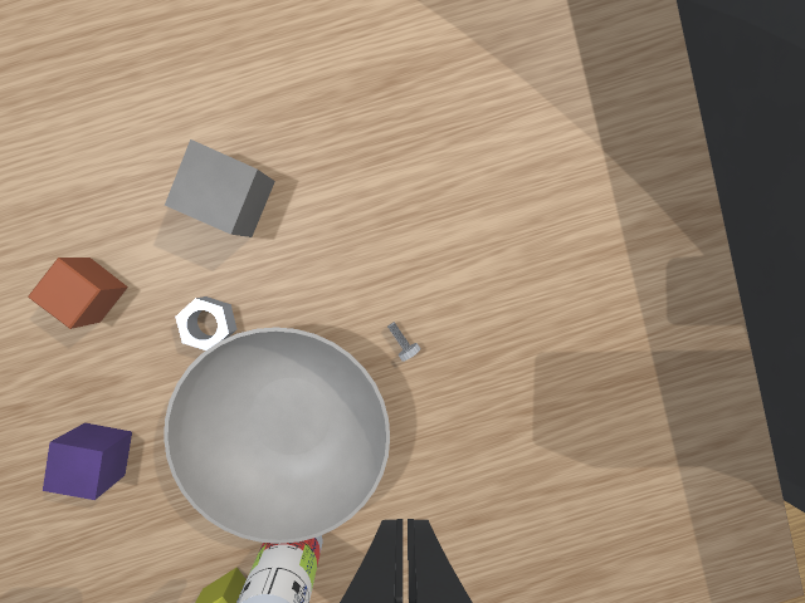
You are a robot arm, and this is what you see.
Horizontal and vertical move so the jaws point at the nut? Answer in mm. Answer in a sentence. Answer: Move 175 millimeters to the left and 3 millimeters up to align with the nut.
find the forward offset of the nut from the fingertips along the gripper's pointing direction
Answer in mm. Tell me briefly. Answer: 262 millimeters forward.
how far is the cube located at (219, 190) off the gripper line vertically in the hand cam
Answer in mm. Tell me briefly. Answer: 111 millimeters up in the tool frame.
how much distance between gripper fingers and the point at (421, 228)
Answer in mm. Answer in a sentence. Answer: The point at (421, 228) is 295 millimeters away.
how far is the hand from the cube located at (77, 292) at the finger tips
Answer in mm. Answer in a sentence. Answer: It measures 341 millimeters.
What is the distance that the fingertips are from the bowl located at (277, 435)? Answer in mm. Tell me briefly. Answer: 306 millimeters from the fingertips.
